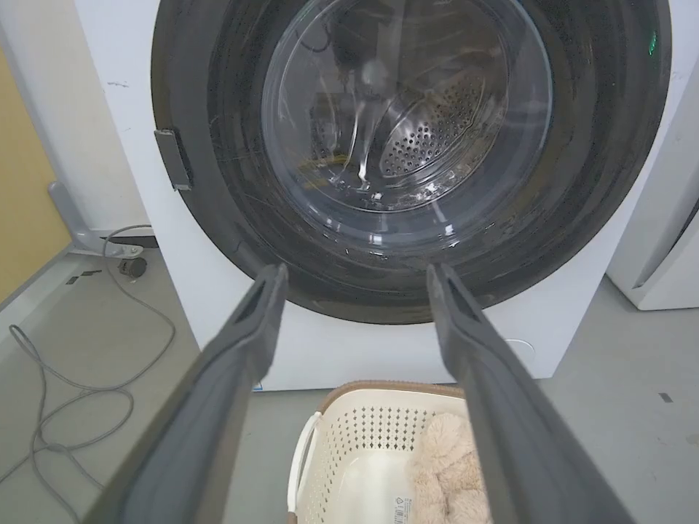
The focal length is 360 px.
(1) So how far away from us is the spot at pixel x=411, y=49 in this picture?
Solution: about 362 mm
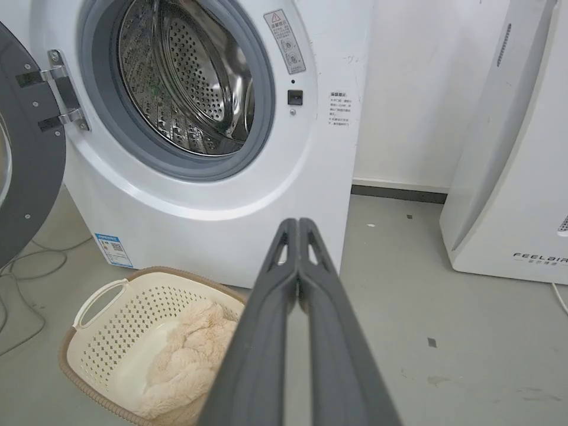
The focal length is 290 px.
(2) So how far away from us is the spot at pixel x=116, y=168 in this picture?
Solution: about 604 mm
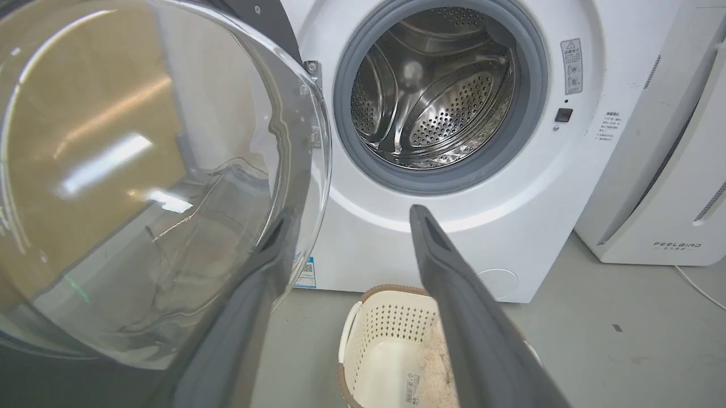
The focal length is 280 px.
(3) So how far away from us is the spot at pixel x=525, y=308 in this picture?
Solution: about 690 mm
